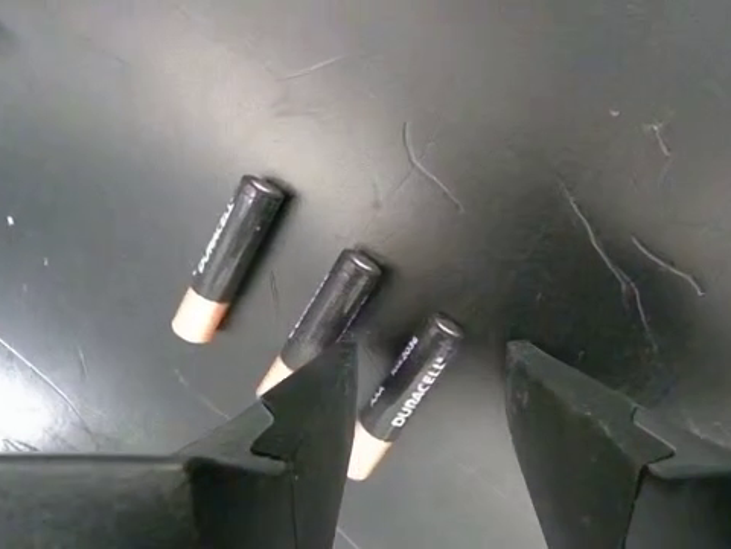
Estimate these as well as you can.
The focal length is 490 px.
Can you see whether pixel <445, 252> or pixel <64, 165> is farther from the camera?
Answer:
pixel <64, 165>
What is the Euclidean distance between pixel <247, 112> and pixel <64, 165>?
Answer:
6.1 centimeters
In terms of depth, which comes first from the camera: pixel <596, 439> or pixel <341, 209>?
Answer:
pixel <596, 439>
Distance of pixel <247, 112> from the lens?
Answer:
12.1 centimeters
